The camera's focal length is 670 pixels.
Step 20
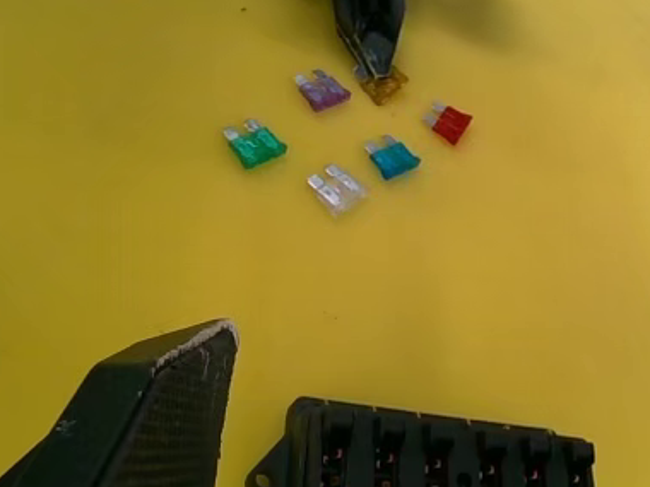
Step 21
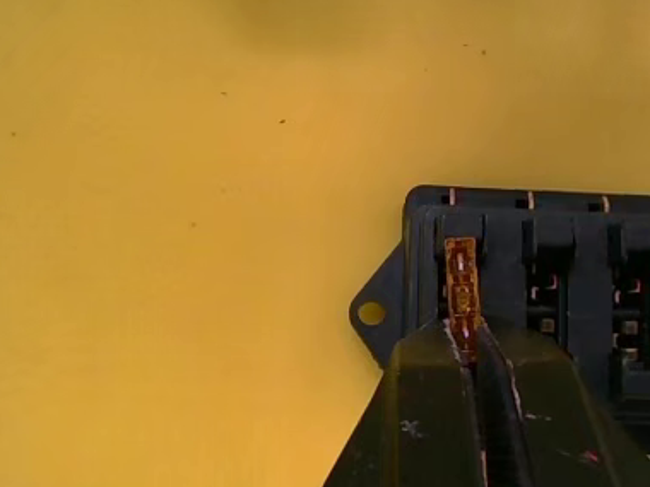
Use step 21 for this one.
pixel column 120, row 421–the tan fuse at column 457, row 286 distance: 6.7 centimeters
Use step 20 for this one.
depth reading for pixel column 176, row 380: 8.1 centimeters
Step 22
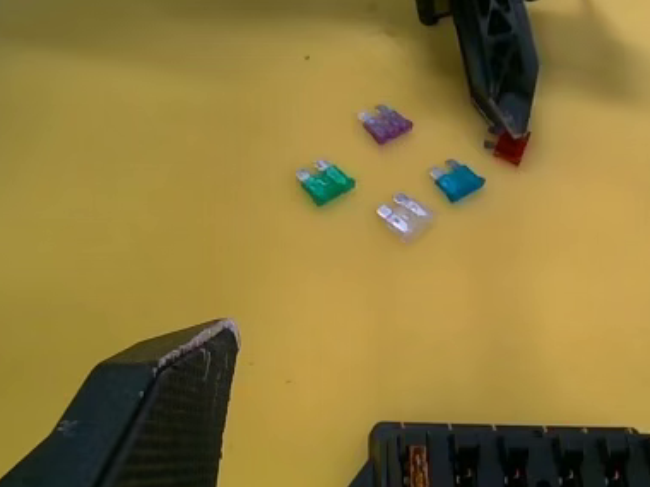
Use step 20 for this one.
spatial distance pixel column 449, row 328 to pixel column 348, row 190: 6.3 centimeters
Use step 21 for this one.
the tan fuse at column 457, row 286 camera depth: 10.6 centimeters
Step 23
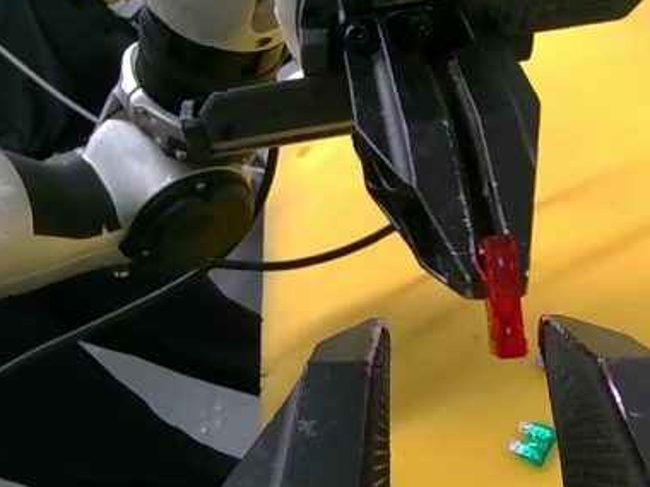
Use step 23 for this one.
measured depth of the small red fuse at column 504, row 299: 10.2 centimeters
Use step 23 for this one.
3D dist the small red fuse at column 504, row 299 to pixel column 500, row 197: 1.9 centimeters
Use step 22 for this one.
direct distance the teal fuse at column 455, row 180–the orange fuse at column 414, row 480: 13.1 centimeters
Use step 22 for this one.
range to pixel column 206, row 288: 23.3 centimeters
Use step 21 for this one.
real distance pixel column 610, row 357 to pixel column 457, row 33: 7.4 centimeters
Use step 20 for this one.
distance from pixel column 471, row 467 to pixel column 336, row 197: 10.9 centimeters
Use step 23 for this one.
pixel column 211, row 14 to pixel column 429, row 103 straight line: 15.5 centimeters
